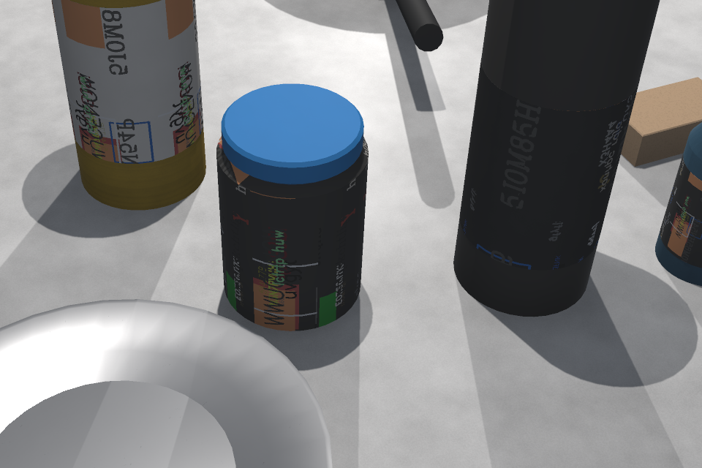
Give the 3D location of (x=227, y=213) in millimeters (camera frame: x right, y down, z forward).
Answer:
(-70, -12, 602)

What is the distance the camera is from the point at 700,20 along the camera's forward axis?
95.0 centimetres

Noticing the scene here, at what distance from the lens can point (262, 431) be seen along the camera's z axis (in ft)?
1.887

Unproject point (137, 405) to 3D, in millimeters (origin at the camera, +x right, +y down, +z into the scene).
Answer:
(-119, 96, 593)

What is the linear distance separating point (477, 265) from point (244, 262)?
0.479 feet

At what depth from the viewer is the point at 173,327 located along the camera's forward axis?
2.045 ft

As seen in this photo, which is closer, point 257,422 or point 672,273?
point 257,422

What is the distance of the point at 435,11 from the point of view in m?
0.945

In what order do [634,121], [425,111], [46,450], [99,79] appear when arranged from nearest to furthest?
[46,450]
[99,79]
[634,121]
[425,111]

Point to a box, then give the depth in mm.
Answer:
(662, 121), 778 mm

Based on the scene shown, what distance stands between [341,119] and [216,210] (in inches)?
6.64

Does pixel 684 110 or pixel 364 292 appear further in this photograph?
pixel 684 110

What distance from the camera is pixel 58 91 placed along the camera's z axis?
32.63 inches

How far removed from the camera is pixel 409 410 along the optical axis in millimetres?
603

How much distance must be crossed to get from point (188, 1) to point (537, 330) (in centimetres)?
29.6

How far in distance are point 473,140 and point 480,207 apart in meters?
0.040

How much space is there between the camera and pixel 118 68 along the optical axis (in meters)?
0.650

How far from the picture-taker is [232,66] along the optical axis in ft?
2.837
